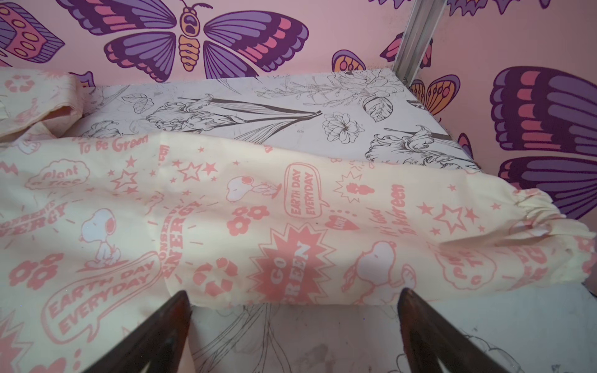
Query: What's the distance to the printed cloth seen at (290, 219) from the camera position?
[a] 3.9 inches
[b] 6.6 inches
[c] 11.1 inches
Result: b
